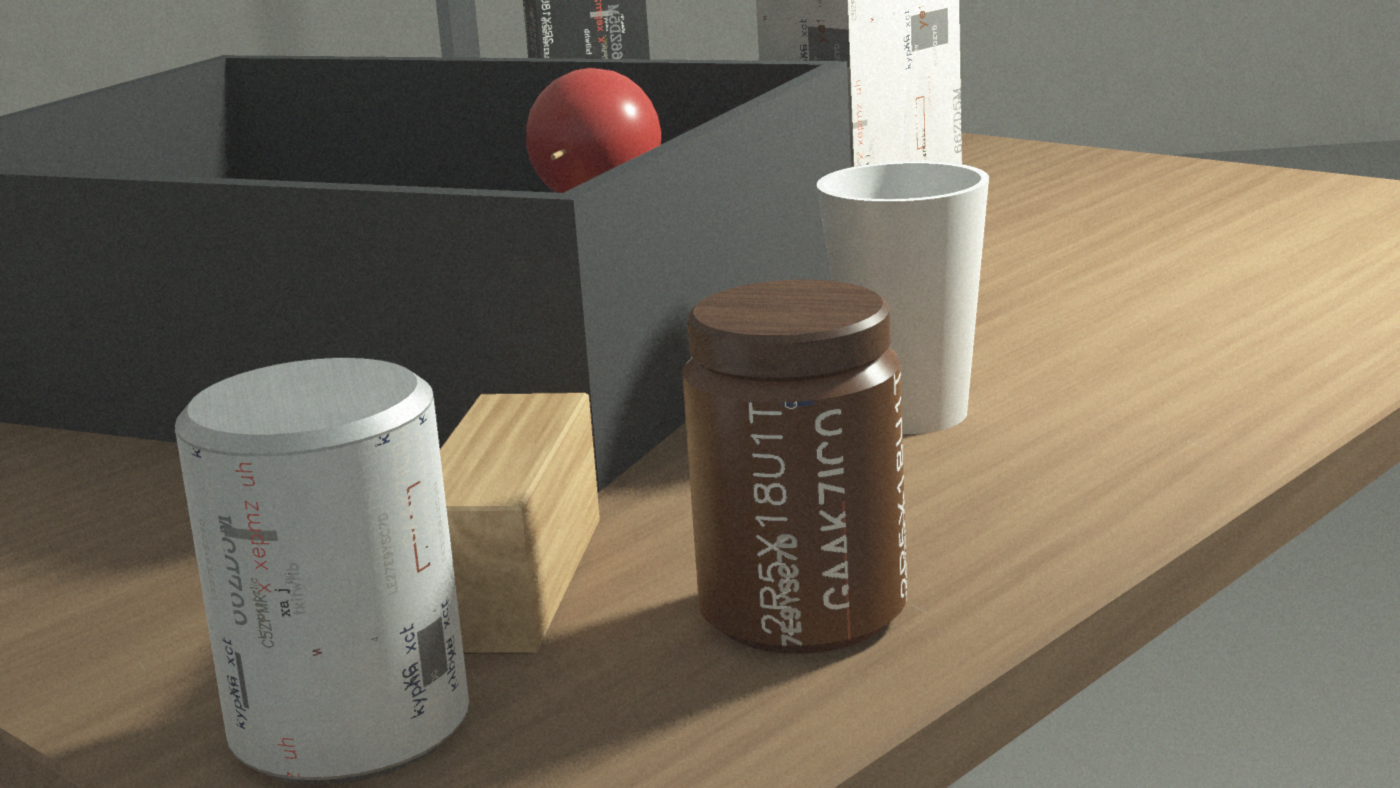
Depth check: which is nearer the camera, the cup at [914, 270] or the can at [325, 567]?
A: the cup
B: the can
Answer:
B
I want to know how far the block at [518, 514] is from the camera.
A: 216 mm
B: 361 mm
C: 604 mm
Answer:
C
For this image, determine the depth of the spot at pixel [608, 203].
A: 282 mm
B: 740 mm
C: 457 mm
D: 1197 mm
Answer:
B
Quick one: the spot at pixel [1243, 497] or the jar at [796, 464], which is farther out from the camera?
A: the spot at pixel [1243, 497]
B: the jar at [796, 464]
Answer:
A
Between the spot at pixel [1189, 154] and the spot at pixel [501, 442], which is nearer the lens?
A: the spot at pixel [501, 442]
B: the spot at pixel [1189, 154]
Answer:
A
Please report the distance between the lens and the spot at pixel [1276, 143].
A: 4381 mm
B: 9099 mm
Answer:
A
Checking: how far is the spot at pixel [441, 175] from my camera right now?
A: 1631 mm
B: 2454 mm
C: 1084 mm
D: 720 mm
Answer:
C
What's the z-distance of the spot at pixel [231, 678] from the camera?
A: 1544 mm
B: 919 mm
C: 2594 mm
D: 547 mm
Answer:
D
